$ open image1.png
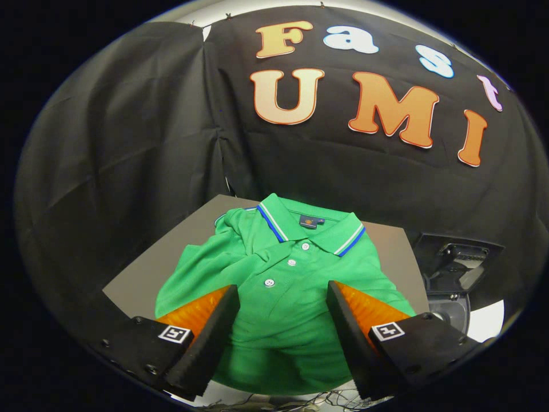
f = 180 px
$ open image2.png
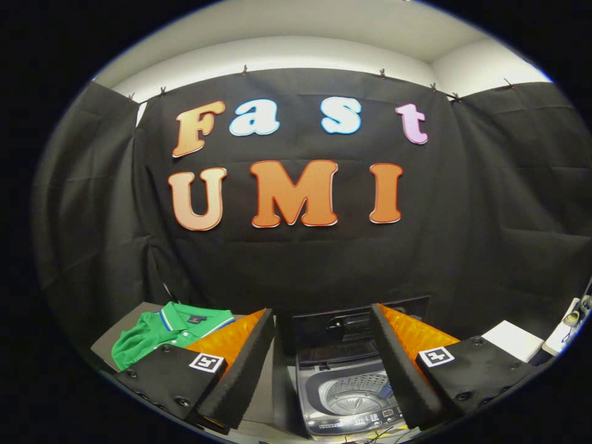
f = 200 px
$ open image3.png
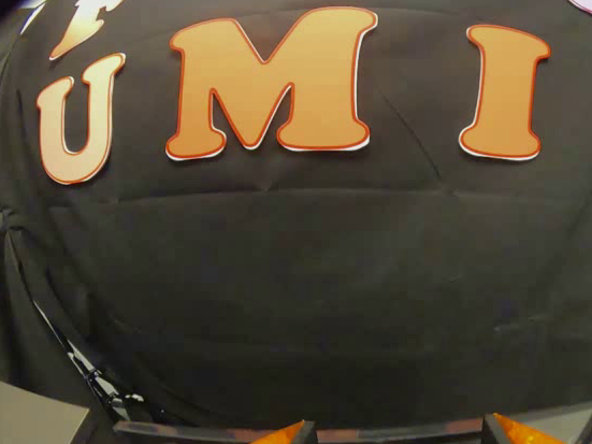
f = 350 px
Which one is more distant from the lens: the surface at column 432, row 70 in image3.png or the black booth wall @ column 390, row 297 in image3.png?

The black booth wall @ column 390, row 297 in image3.png lies farther out.

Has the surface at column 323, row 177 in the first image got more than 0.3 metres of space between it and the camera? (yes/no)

yes

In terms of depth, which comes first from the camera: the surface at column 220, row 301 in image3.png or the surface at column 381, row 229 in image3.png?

It's the surface at column 381, row 229 in image3.png.

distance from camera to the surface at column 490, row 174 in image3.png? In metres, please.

0.583 metres, roughly.

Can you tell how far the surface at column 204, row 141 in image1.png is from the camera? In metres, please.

0.733 metres from the camera.

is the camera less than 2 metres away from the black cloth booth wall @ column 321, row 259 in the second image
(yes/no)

yes

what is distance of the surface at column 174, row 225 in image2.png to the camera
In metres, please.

About 0.861 metres from the camera.

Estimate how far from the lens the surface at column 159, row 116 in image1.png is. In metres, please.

That's 0.480 metres.

